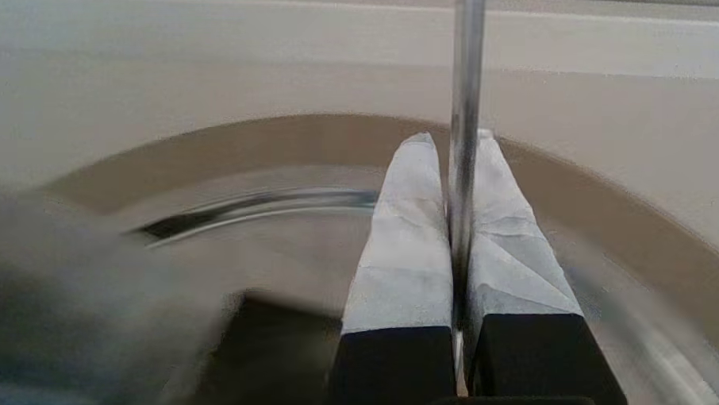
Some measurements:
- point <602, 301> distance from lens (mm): 173
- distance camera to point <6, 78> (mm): 248
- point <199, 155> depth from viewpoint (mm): 213
